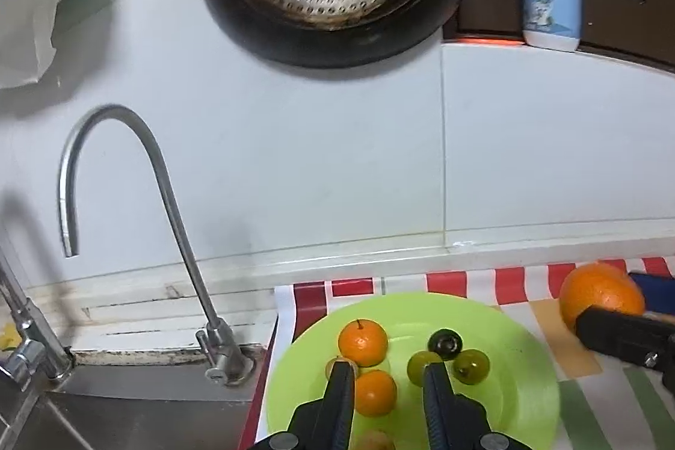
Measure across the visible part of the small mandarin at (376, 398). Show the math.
Actual size ~ 3.4 cm
Endpoints: (376, 369), (376, 417)
Size in pixels = 417 - 369 = 48 px
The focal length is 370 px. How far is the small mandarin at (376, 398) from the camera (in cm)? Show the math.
Distance from the camera = focal length * actual size / size in pixels = 370 * 3.4 / 48 = 26.2 cm
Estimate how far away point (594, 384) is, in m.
0.265
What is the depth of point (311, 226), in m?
0.355
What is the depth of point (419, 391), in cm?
27.5
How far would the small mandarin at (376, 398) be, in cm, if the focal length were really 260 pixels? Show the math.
Distance from the camera = focal length * actual size / size in pixels = 260 * 3.4 / 48 = 18.4 cm
